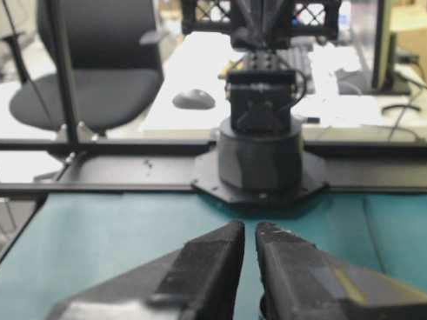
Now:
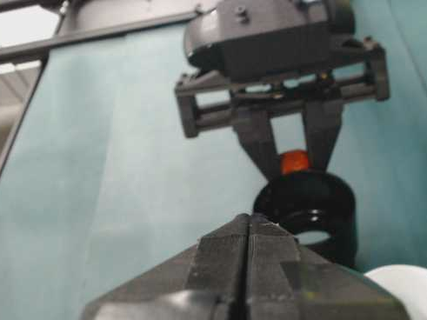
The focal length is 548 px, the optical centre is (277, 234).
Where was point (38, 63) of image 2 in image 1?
[33, 203]
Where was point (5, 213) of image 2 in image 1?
out of view
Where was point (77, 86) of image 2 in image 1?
[68, 231]
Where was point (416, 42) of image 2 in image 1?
[385, 246]
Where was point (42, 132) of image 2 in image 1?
[23, 268]
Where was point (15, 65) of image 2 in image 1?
[11, 201]
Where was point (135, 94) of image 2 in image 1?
[121, 248]
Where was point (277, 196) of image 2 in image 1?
out of view
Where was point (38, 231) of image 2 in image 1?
out of view
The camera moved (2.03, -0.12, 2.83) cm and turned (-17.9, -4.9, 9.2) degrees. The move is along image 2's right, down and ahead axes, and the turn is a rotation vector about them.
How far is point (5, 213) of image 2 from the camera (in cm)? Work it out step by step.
Match in image 1: out of view, so can't triangulate
Estimated depth ≈ 53.2 cm
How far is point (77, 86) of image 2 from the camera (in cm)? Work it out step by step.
Match in image 1: (68, 231)
Lens distortion: small
Corrected for the turn = (68, 231) rotated by (17.9, 4.9, -9.2) degrees = (101, 88)
Disparity in x = 101 - 77 = 24 px
Pixels from centre = 101 - 277 = -176 px
Depth = (focal length * move right - pixels from centre * move ahead) / disparity = (548 * 2.03 - (-176) * 2.83) / 24 = (1112.44 - (-498.08)) / 24 = 1610.52 / 24 = 67.1 cm
